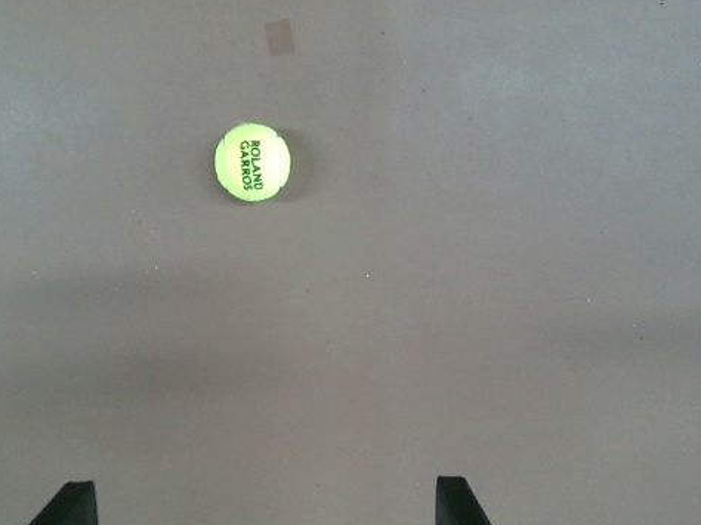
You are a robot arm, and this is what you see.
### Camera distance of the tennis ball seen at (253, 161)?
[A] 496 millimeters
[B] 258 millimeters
A

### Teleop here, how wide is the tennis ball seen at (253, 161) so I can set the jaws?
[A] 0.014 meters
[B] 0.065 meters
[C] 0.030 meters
B

